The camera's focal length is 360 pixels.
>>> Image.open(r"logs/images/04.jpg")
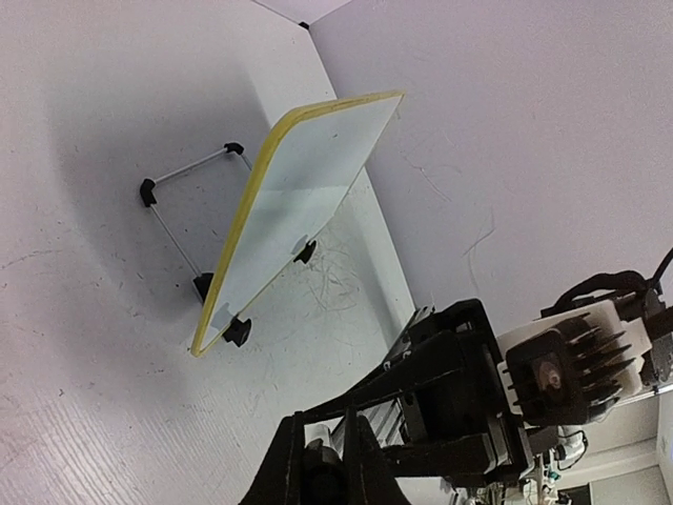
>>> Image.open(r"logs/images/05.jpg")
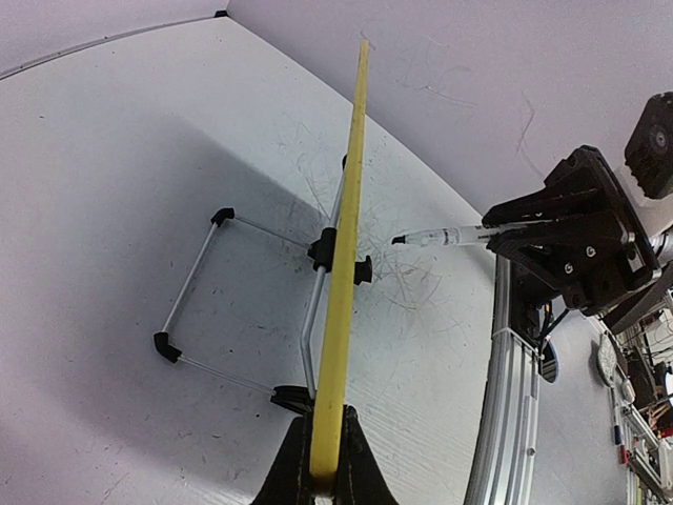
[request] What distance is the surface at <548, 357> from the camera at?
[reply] 0.500 m
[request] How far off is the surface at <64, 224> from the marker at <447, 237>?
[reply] 0.297 m
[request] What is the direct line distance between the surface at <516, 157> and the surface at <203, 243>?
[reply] 0.583 m
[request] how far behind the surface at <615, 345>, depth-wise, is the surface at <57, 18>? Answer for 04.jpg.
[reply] 0.145 m
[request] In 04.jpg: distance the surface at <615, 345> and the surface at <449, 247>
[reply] 0.690 m
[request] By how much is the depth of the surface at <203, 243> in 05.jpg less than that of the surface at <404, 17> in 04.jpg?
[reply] 0.362 m
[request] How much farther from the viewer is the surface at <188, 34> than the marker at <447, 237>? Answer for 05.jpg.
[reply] 0.330 m
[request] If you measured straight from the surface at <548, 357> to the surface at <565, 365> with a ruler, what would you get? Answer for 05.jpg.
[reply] 0.096 m
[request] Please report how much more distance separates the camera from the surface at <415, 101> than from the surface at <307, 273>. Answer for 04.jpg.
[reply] 0.246 m
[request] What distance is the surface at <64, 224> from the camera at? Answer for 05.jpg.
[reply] 0.250 m
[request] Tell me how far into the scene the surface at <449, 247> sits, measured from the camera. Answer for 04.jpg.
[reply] 0.750 m
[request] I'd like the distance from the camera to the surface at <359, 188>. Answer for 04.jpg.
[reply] 0.697 m
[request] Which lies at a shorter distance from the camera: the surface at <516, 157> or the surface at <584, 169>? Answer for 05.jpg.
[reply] the surface at <584, 169>
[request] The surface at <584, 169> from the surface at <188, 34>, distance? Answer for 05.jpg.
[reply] 0.609 m
